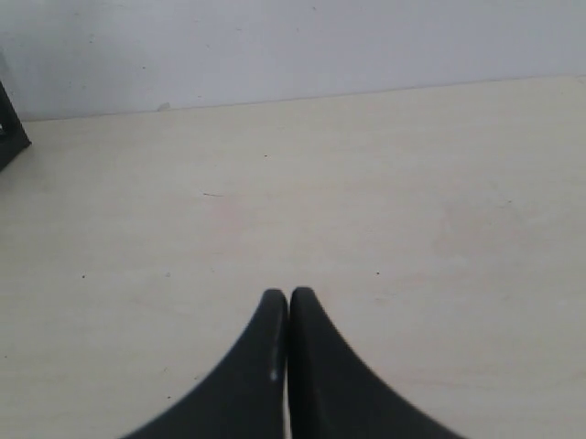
The image puts pixel (269, 370) at a depth of 7.8 centimetres.
In the depth comparison of pixel (192, 225) and pixel (225, 422), the closer one is pixel (225, 422).
Comparing pixel (197, 208) and pixel (420, 88), the more distant object is pixel (420, 88).
